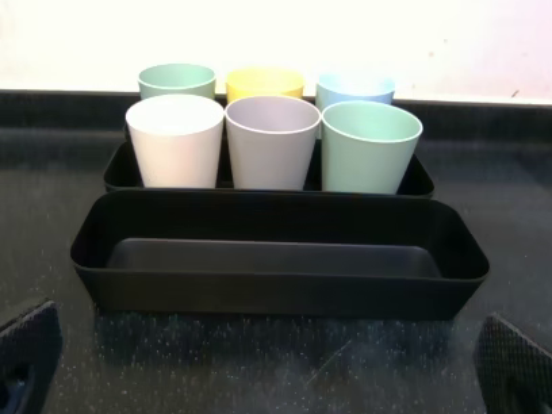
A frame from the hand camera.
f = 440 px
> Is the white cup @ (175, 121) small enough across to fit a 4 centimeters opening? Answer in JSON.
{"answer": false}
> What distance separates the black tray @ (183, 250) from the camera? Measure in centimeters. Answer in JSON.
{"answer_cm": 33.7}
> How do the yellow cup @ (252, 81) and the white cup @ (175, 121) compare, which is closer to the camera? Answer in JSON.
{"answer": "white cup"}
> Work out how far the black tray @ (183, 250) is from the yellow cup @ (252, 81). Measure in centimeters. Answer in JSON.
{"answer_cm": 20.8}
